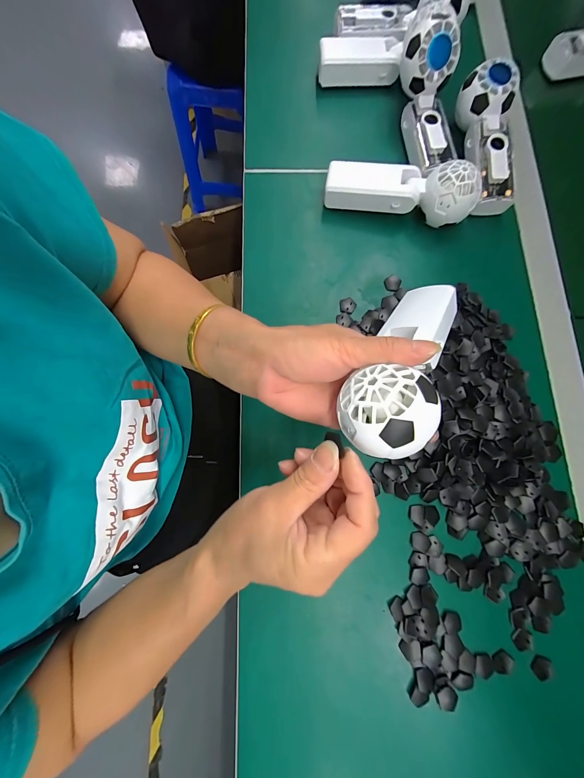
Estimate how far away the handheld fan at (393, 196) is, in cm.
32.2
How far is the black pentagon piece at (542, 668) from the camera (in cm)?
25.8
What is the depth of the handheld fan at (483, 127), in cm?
33.0
